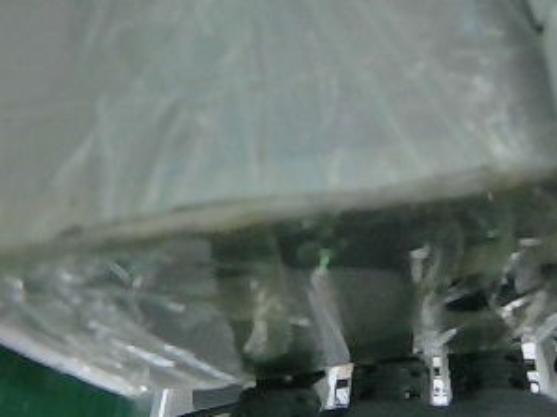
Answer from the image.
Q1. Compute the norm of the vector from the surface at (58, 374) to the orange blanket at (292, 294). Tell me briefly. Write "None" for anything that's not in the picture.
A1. None

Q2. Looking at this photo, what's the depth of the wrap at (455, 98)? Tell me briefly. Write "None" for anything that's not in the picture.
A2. Roughly 8.4 centimetres.

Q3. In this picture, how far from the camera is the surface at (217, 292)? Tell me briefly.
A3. About 10.7 centimetres from the camera.

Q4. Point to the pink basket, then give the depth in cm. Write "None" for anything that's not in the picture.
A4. None

